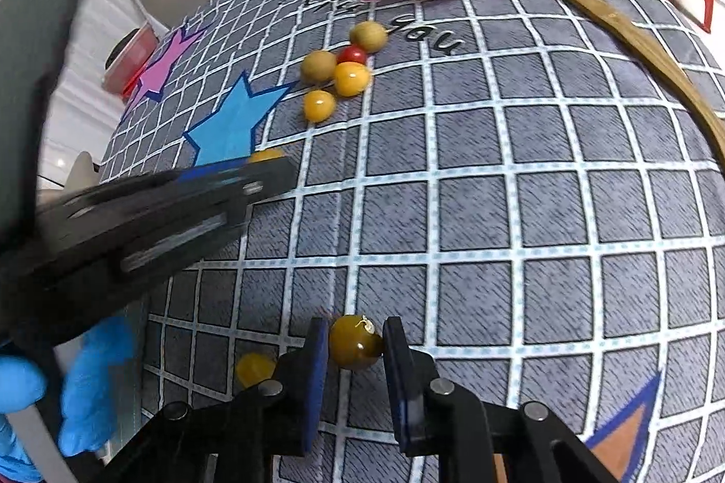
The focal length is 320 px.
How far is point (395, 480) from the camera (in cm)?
11.9
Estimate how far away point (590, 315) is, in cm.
10.7
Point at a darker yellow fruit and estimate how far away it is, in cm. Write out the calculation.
Position in the image: (355, 342)
Opposite edges: (355, 314), (355, 370)
Apparent size = 370 - 314 = 56 px
Real size ≈ 2.2 cm
Depth = focal length · real size / apparent size = 320 · 2.2 / 56 = 12.6 cm
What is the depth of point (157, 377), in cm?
20.0
